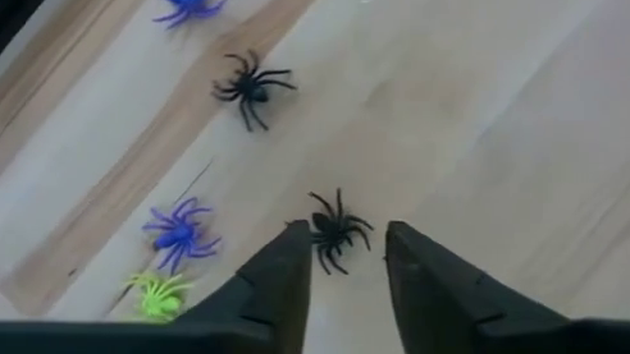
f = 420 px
- How far is the spot at 108,128 from where the picture was taken?
[A] 18 centimetres
[B] 11 centimetres
- A
- How far is the black spider at 338,231 from where the picture was taken?
[A] 31 centimetres
[B] 17 centimetres
- B
- How far is the spot at 347,339 from where the picture was taken?
[A] 10 centimetres
[B] 17 centimetres
[C] 29 centimetres
- B
- How far is the spot at 176,290 from where the picture was taken?
[A] 8 centimetres
[B] 18 centimetres
- B
- How far is the spot at 625,165 from where the picture was taken?
[A] 16 centimetres
[B] 56 centimetres
[C] 30 centimetres
[D] 9 centimetres
- A
